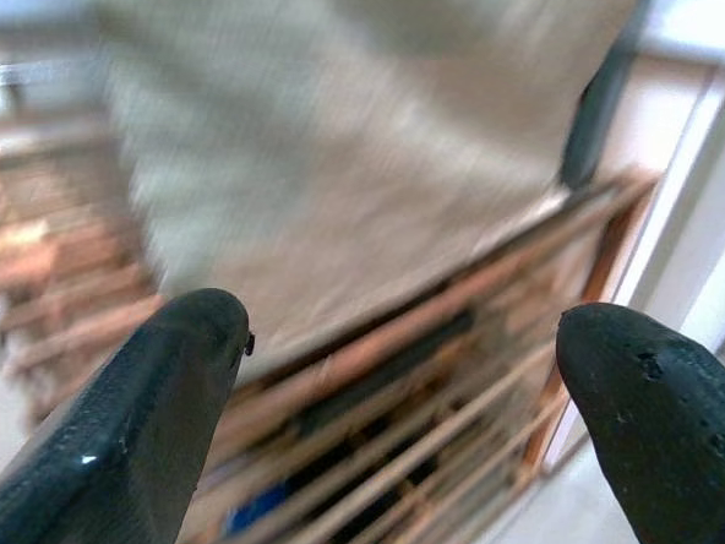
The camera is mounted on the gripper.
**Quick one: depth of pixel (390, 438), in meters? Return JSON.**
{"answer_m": 0.484}

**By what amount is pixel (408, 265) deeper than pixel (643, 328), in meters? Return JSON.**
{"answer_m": 0.237}

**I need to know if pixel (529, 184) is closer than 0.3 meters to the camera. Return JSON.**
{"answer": false}

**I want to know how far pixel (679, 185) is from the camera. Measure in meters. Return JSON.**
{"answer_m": 0.555}

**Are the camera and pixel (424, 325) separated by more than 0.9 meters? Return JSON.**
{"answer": false}

